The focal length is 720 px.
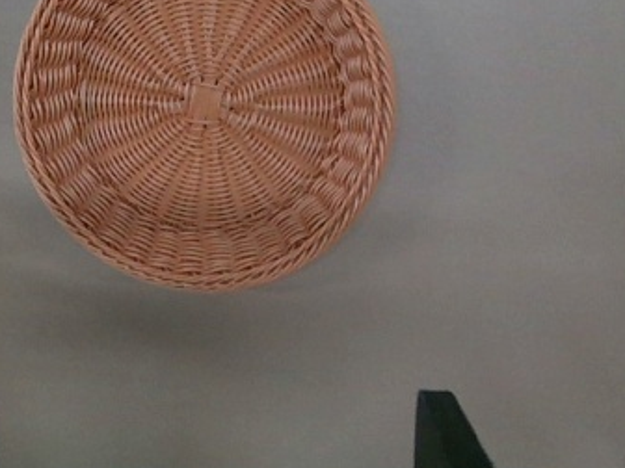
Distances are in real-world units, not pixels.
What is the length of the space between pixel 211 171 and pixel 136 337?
0.554 ft

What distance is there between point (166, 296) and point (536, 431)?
0.357 m

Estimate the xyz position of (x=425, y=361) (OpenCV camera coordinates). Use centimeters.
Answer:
(9.9, 11.2, 66.3)

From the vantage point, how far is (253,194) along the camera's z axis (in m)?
0.603

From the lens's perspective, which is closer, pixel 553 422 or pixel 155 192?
pixel 155 192

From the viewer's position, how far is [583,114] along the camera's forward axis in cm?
61.1

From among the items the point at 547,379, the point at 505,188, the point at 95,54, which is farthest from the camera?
the point at 547,379

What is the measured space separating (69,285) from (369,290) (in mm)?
264

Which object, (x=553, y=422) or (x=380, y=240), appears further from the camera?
(x=553, y=422)

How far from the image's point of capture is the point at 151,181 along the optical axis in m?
0.596

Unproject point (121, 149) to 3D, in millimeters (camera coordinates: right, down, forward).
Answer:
(-159, -71, 589)

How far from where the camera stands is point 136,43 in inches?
22.37

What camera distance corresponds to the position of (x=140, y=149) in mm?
589

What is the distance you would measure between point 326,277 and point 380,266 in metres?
0.048

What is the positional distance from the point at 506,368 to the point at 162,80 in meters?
0.394

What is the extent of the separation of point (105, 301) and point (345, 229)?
0.752 ft

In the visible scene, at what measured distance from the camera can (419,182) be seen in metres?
0.620

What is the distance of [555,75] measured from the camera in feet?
1.974

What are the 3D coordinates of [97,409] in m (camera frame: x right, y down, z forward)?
(-0.198, 0.160, 0.663)

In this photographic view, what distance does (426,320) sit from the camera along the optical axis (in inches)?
25.71

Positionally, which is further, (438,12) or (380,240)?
(380,240)

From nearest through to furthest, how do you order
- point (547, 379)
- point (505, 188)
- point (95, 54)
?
point (95, 54) < point (505, 188) < point (547, 379)

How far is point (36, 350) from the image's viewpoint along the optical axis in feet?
2.120
